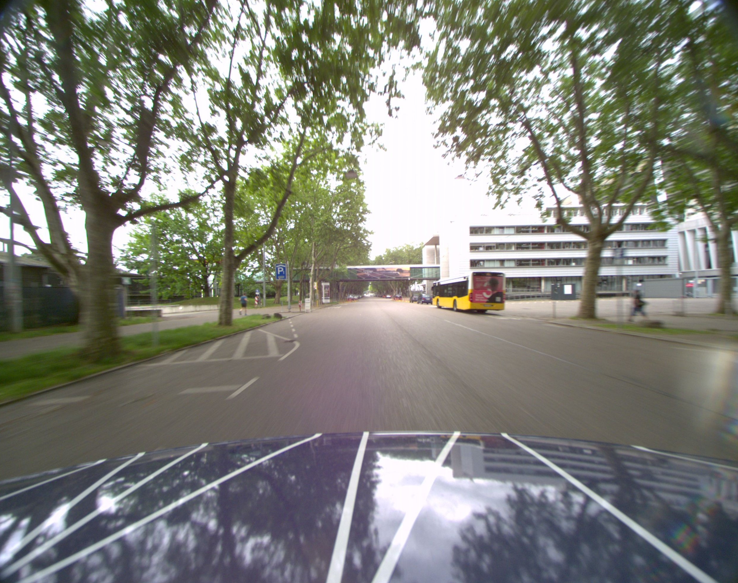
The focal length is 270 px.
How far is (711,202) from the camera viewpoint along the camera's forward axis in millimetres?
16554

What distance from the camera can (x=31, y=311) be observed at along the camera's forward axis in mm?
12234

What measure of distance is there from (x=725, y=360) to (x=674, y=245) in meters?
61.5

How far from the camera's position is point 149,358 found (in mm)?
8053

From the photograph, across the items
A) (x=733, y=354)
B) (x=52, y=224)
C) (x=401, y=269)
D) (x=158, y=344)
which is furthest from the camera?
(x=401, y=269)

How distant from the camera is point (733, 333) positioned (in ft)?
32.7

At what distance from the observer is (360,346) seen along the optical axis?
28.6 ft

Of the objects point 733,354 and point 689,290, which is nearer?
point 733,354

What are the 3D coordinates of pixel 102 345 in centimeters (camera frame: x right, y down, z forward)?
(-717, 145, 712)

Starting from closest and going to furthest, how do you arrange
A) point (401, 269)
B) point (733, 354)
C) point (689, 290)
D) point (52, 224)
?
point (733, 354), point (52, 224), point (689, 290), point (401, 269)

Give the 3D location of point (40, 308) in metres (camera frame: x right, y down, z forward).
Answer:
(-15.54, 0.81, 12.54)

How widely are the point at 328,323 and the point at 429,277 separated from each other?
159ft

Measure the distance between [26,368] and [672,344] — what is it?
17828 millimetres

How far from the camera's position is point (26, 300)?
12.1 m

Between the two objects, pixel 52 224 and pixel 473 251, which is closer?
pixel 52 224

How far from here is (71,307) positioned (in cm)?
1389

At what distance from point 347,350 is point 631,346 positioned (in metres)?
8.65

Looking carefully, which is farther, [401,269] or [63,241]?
[401,269]

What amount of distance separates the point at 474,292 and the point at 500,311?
223 cm

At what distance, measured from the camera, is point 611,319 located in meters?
15.7

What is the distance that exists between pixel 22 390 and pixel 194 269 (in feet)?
90.9

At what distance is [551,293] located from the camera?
4772 centimetres

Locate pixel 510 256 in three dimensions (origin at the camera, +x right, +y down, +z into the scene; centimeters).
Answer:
(2478, -615, 4772)
